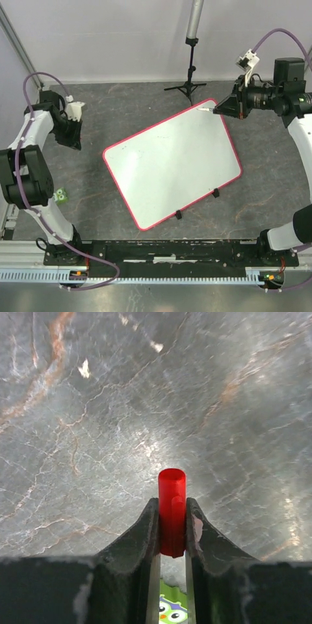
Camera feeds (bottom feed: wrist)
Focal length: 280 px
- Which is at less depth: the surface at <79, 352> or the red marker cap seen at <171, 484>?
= red marker cap seen at <171, 484>
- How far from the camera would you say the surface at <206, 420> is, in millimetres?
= 202
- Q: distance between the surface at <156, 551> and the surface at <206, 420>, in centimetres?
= 12.4
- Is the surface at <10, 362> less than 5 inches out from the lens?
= No
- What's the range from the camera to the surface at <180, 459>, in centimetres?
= 21.5
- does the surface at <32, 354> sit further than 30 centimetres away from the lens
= No
